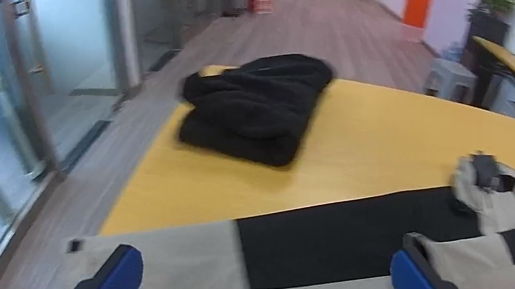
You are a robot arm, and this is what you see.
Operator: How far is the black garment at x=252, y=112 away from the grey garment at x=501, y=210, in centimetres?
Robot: Around 57 centimetres.
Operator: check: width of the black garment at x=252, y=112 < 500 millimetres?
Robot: Yes.
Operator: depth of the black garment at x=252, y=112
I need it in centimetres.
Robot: Roughly 57 centimetres from the viewpoint.
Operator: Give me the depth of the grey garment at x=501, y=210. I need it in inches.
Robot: It's about 20 inches away.
